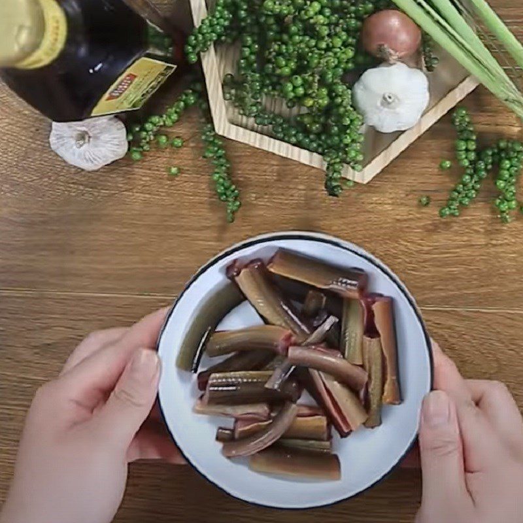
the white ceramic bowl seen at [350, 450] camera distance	827 millimeters
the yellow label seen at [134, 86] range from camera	817 millimeters
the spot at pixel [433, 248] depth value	866 millimeters
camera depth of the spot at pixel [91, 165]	874 millimeters
